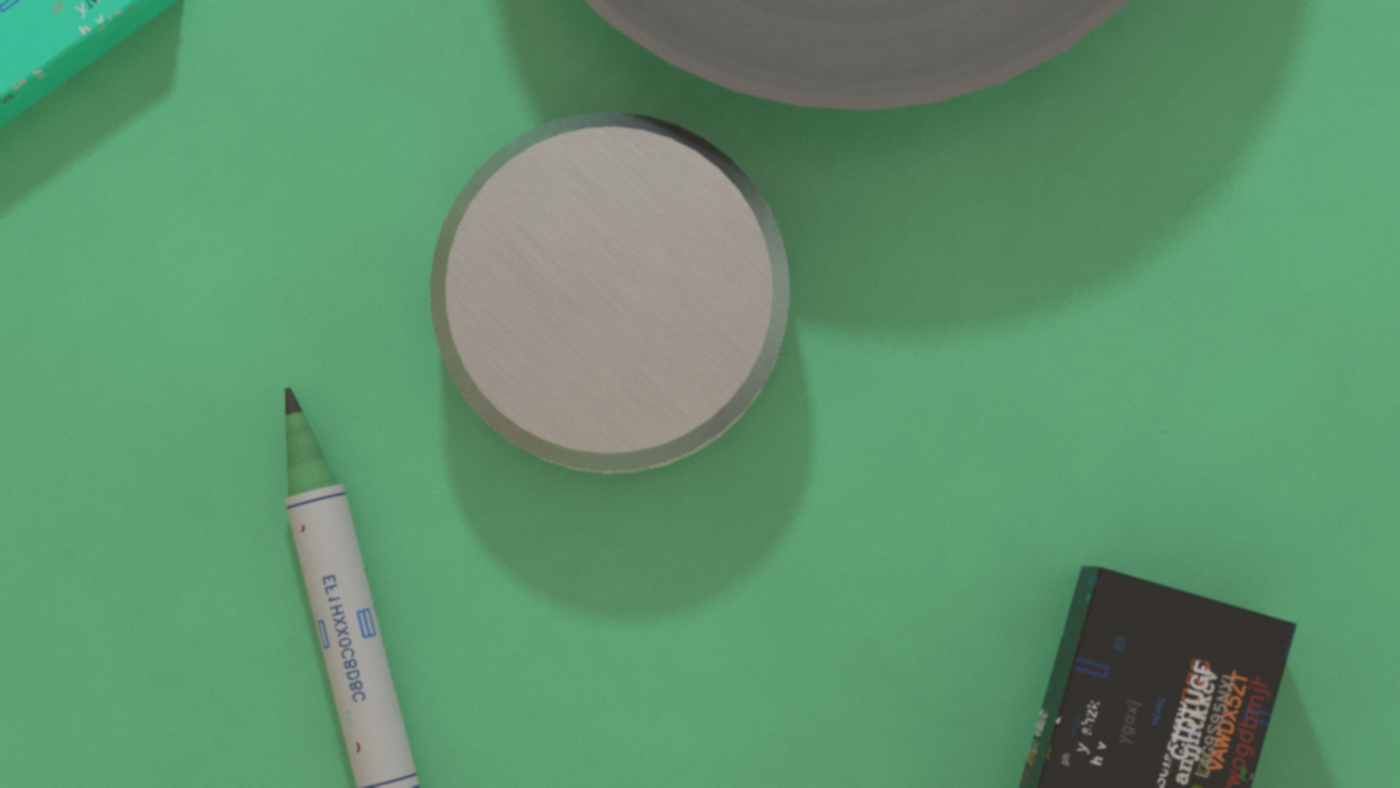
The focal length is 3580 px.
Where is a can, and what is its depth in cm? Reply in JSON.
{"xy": [609, 292], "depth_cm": 84.0}
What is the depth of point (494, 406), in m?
0.839
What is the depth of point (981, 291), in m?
0.875
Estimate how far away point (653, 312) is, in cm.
84.0
